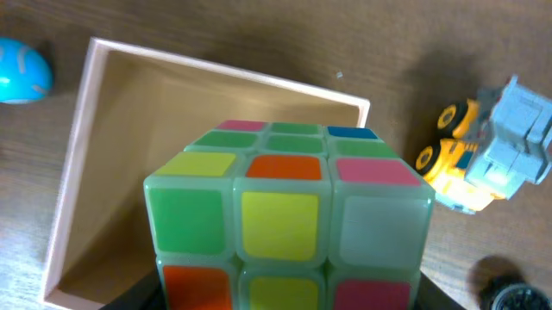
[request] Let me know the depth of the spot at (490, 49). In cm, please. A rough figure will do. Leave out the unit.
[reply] 27
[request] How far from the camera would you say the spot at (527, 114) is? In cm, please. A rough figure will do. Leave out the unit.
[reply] 21
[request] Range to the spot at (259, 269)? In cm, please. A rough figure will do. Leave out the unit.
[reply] 6
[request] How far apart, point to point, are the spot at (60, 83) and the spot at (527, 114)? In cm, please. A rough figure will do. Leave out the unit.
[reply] 43
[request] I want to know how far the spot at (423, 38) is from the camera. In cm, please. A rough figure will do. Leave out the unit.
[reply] 27
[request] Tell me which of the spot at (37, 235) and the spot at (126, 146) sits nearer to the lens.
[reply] spot at (126, 146)
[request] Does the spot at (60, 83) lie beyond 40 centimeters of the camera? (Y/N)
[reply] N
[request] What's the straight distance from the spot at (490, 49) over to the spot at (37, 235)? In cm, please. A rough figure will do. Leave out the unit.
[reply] 50
